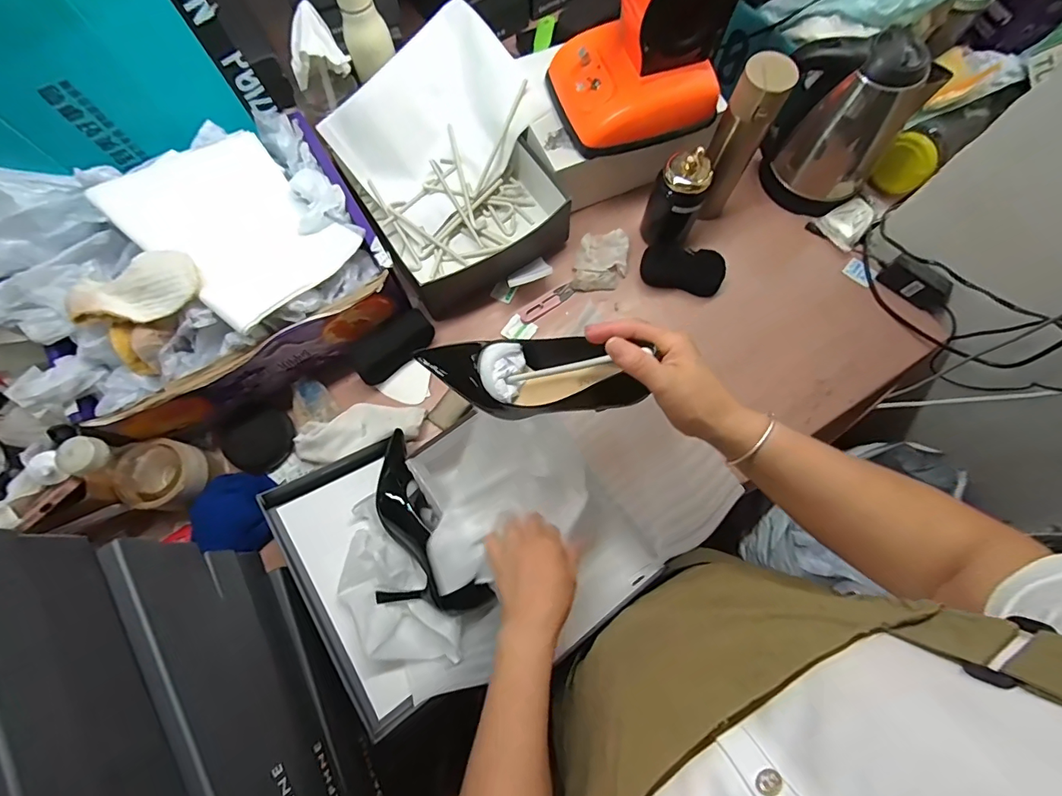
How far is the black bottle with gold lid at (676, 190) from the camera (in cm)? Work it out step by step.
Opposite edges: (698, 147), (655, 244)
True size parallel to the image plane ≈ 16.0 cm
Apparent size = sqrt((698 - 655)^2 + (244 - 147)^2) = 106 px
Focal length ≈ 460 px
Depth = focal length * true size / apparent size = 460 * 16.0 / 106 = 69.4 cm
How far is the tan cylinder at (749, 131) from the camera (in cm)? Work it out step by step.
Opposite edges: (791, 58), (699, 217)
True size parallel to the image plane ≈ 26.4 cm
Apparent size = sqrt((791 - 699)^2 + (217 - 58)^2) = 184 px
Depth = focal length * true size / apparent size = 460 * 26.4 / 184 = 66.0 cm
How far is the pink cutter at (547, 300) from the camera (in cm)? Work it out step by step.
Opposite edges: (520, 319), (571, 287)
True size parallel to the image plane ≈ 9.5 cm
Apparent size = sqrt((571 - 520)^2 + (319 - 287)^2) = 60 px
Depth = focal length * true size / apparent size = 460 * 9.5 / 60 = 72.8 cm
